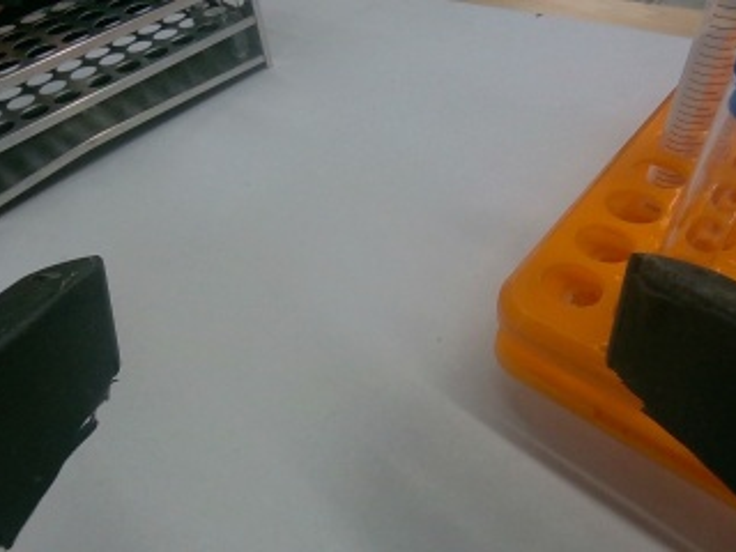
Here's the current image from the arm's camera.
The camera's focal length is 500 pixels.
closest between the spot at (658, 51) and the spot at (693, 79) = The spot at (693, 79).
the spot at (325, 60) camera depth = 399 mm.
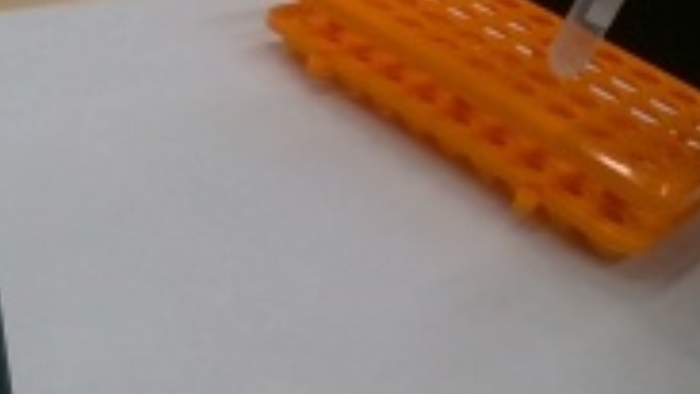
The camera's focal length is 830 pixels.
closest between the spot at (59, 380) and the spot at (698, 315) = The spot at (59, 380).
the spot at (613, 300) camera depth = 351 mm.
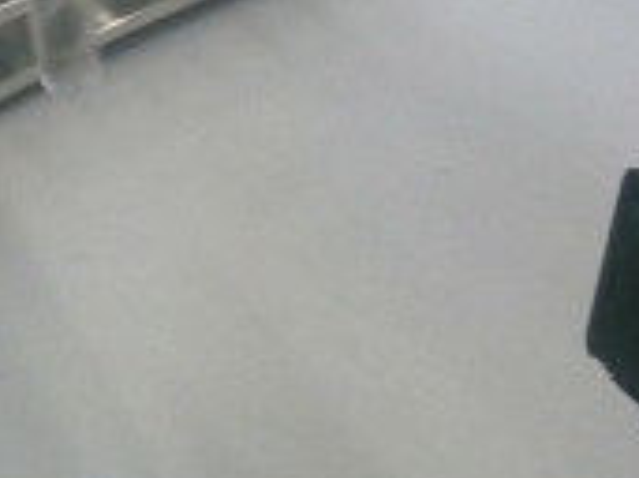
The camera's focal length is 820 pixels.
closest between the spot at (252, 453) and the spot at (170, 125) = The spot at (252, 453).
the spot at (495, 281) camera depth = 233 mm.
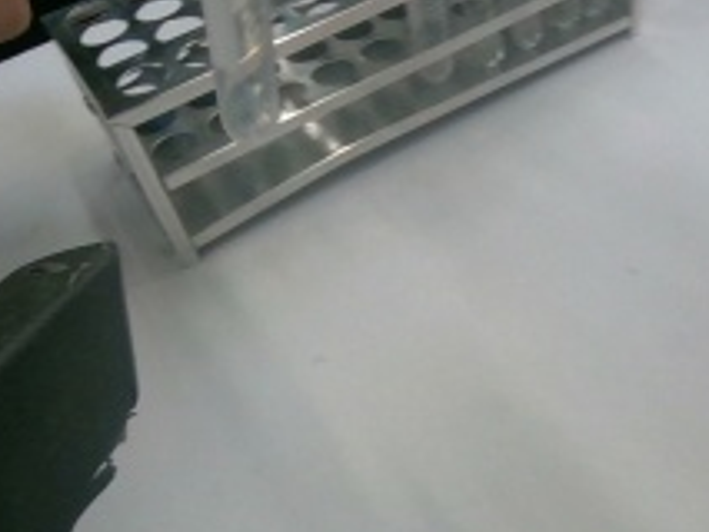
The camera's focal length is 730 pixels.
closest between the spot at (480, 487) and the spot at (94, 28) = The spot at (480, 487).
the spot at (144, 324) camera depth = 278 mm.
